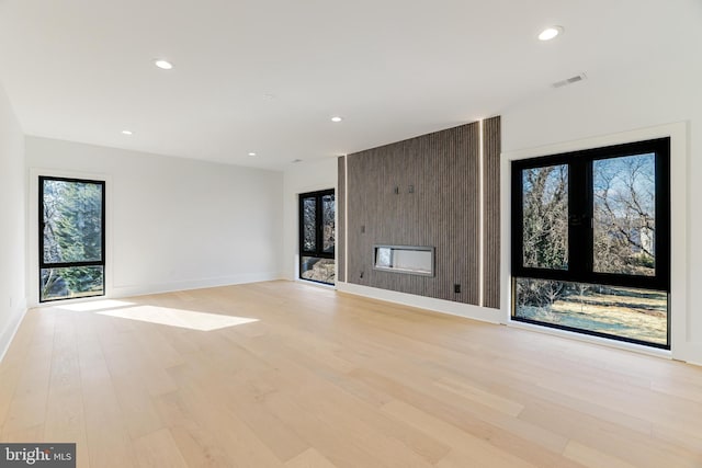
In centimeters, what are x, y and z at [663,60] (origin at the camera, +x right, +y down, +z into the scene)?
(274, -152, 281)

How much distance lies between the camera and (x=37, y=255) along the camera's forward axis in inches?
188

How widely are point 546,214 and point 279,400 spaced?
11.2 ft

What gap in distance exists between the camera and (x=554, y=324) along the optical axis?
143 inches

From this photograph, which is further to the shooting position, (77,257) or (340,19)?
(77,257)

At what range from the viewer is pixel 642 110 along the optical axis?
2965 mm

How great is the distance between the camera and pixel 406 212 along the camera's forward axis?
5.04m

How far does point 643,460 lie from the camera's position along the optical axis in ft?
5.22

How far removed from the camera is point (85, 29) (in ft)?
7.37

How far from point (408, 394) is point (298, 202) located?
5.80 m

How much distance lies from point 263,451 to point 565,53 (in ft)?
11.6

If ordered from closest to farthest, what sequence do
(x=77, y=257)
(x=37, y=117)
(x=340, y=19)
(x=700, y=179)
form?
(x=340, y=19) → (x=700, y=179) → (x=37, y=117) → (x=77, y=257)

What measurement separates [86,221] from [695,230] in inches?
303

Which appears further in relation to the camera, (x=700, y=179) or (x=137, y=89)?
(x=137, y=89)

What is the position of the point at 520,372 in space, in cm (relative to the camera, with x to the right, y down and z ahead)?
(137, 112, 259)

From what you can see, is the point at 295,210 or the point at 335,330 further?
the point at 295,210

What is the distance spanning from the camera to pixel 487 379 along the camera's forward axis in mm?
2443

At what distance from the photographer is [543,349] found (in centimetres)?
310

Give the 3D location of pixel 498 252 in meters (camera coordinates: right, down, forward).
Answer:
(1.82, 0.23, 3.95)

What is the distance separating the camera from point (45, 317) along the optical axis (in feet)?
13.8

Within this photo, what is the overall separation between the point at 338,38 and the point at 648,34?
2.31 metres

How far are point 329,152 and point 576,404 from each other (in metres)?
5.01

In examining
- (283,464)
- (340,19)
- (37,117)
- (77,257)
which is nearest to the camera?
(283,464)
